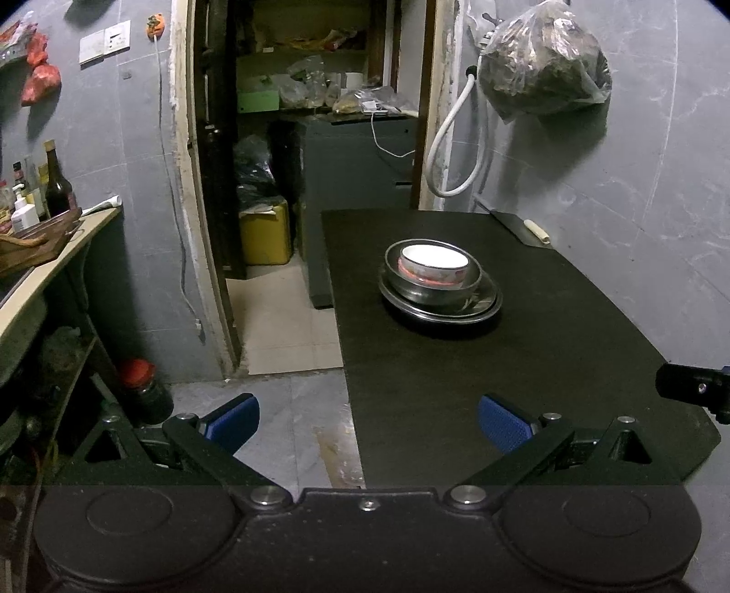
Depth reading at the spot at pixel (543, 326) in centimeters?
43.4 cm
How much is the distance from the spot at pixel (552, 168) to the spot at pixel (210, 151) in centimeters?
148.6 cm
What's the depth of the spot at pixel (354, 149) in this frame in centimeters?
120.6 cm
The spot at pixel (282, 57) or the spot at pixel (497, 335), which one's closer?
the spot at pixel (497, 335)
Can you tell how far the spot at pixel (210, 151) is from the camera in centimeters?
140.3 cm
need distance the spot at pixel (497, 335) to the spot at pixel (282, 57)
Report lengths in centimeters.
204.2 cm
If I'm looking through this camera, how far away is the spot at pixel (552, 168) in centimeters?
61.6 cm
Tell me how far into the scene the spot at pixel (308, 467) sits, measured from the camera. Report lengths in centimeters.
101.1 cm
